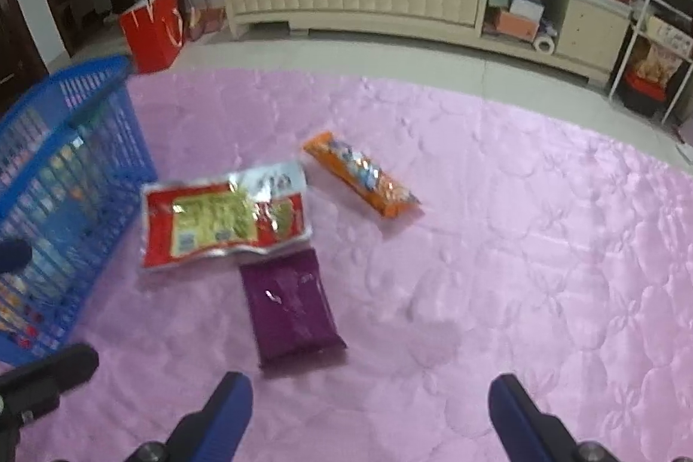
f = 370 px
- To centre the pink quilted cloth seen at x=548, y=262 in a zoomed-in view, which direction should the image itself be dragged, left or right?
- Left.
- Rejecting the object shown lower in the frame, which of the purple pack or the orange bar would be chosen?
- The orange bar.
